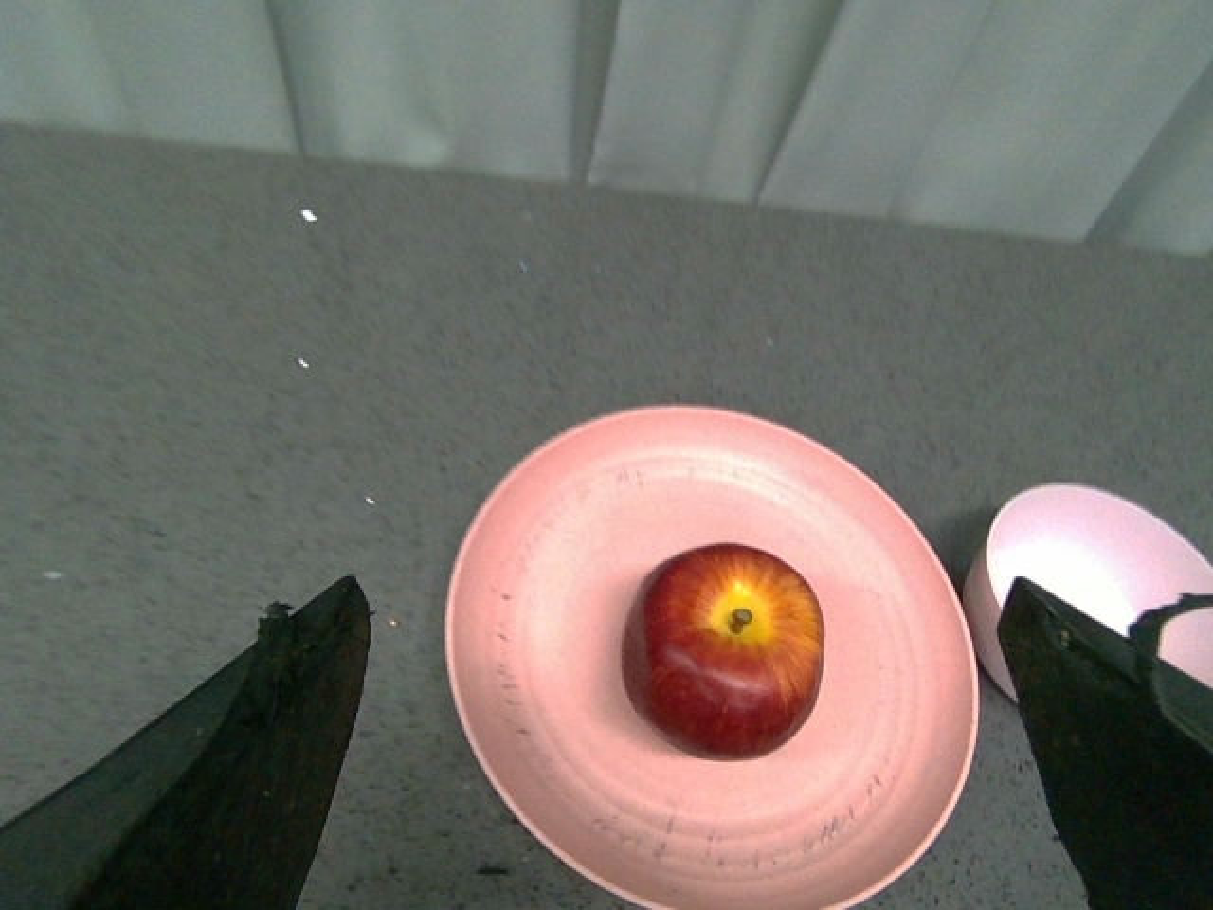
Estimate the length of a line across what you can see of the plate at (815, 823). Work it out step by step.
Real size ≈ 22.4 cm
Edge pixels: (446, 657), (973, 657)
Size in the image = 973 - 446 = 527 px
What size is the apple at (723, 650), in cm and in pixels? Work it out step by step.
Real size ≈ 7.6 cm
Edge pixels: (723, 543), (723, 757)
Size in the image = 757 - 543 = 214 px
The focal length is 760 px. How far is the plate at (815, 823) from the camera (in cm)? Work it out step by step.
Distance from the camera = focal length × real size / size in the image = 760 × 22.4 / 527 = 32.3 cm
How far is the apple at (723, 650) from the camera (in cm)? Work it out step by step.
Distance from the camera = focal length × real size / size in the image = 760 × 7.6 / 214 = 27.0 cm
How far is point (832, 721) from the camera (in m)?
0.33
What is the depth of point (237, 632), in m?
0.32
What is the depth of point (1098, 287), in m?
0.56
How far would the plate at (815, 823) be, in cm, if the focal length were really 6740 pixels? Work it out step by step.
Distance from the camera = focal length × real size / size in the image = 6740 × 22.4 / 527 = 286.5 cm
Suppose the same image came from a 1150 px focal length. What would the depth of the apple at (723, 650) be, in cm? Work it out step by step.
Distance from the camera = focal length × real size / size in the image = 1150 × 7.6 / 214 = 40.8 cm
